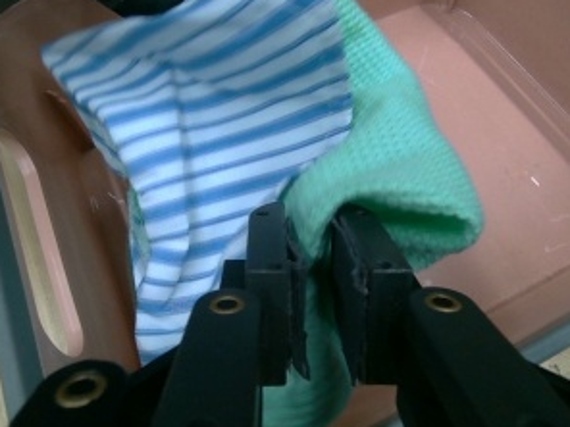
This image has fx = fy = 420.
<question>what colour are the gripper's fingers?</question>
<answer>the gripper's fingers are black.</answer>
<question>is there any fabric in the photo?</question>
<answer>yes, there is</answer>
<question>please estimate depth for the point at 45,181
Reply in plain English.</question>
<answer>16.6 cm.</answer>
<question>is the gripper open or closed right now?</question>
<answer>it's mostly closed, with fabric pinched between its fingers.</answer>
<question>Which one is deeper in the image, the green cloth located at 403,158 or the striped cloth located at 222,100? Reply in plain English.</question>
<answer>The striped cloth is more distant.</answer>
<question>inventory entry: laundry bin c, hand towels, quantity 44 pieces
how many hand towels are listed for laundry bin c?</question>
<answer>44 pieces</answer>
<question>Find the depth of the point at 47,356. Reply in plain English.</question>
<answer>It's about 10.6 cm away.</answer>
